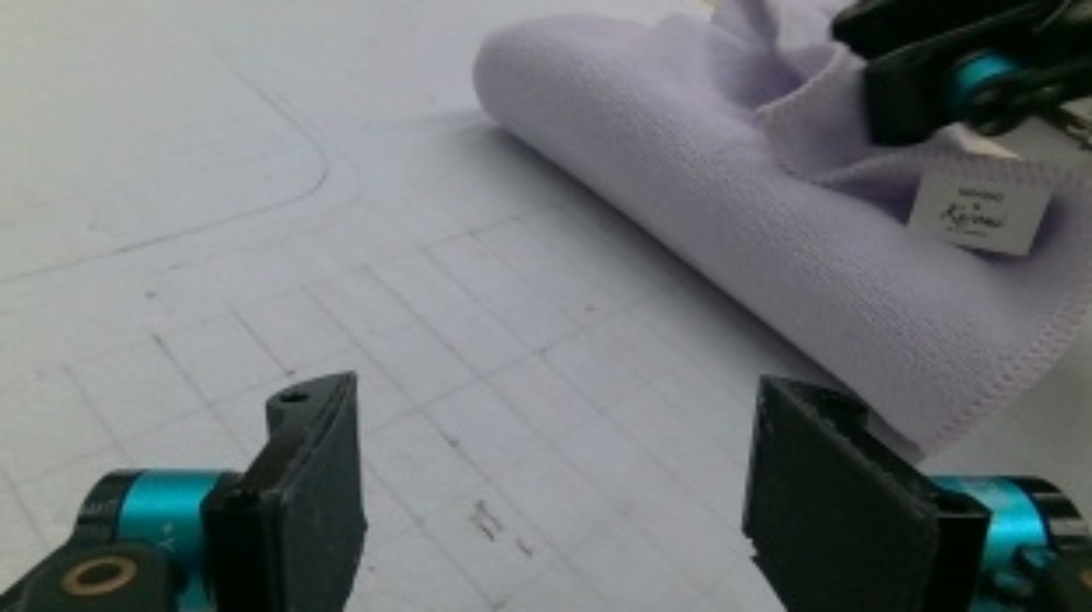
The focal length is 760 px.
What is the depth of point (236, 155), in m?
0.228
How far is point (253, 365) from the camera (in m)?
0.173
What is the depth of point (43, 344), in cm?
16.2
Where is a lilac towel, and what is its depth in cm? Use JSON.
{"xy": [698, 117], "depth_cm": 22.5}
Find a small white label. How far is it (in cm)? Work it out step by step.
Position in the image: (985, 215)
Opposite edges: (974, 245), (983, 183)
Size in pixels = sqrt((983 - 974)**2 + (245 - 183)**2) = 63 px
Real size ~ 1.6 cm
Distance = focal length * real size / size in pixels = 760 * 1.6 / 63 = 19.3 cm
